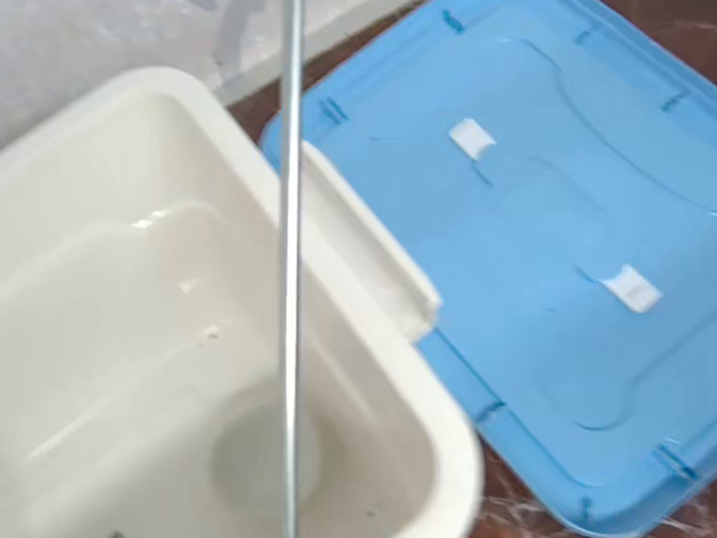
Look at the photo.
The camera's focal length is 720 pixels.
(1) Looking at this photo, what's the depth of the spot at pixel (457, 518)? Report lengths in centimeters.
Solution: About 22.1 cm.
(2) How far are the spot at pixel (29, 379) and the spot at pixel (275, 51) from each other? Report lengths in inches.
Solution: About 12.6 in.
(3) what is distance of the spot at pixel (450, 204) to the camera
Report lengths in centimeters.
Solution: About 47.5 cm.
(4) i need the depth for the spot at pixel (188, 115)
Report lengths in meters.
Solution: About 0.311 m.
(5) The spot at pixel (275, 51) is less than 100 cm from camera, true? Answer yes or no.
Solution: Yes.
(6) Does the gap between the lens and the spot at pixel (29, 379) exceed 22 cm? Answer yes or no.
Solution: Yes.
